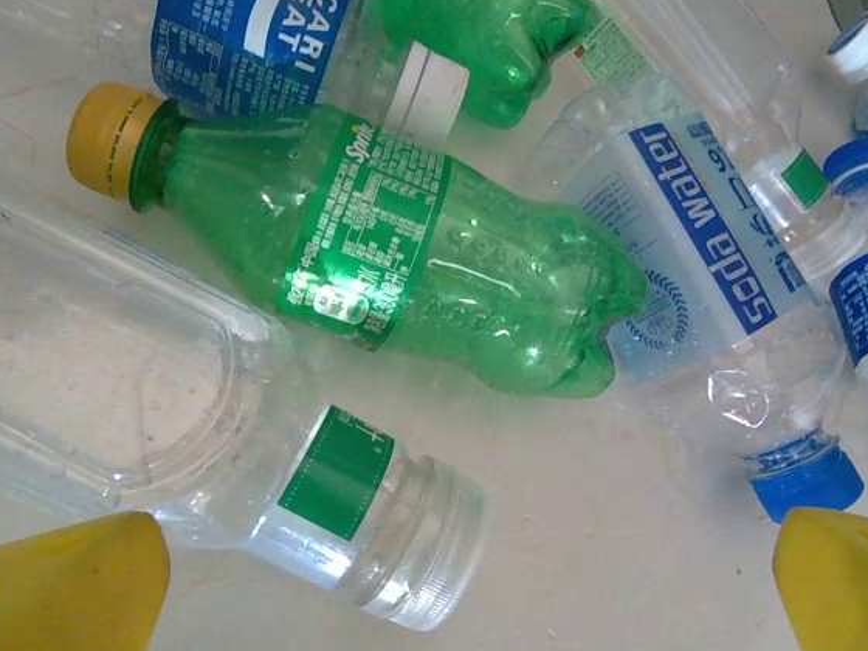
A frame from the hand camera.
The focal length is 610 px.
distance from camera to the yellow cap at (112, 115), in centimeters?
Roughly 15 cm.
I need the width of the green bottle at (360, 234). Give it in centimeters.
Maybe 5 cm.
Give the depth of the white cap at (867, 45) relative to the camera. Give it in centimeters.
It's about 31 cm away.
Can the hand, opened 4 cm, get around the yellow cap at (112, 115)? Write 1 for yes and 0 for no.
1
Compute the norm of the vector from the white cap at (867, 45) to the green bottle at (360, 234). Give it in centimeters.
I'd say 30 cm.
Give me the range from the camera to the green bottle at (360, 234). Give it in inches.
Somewhere near 6 in.
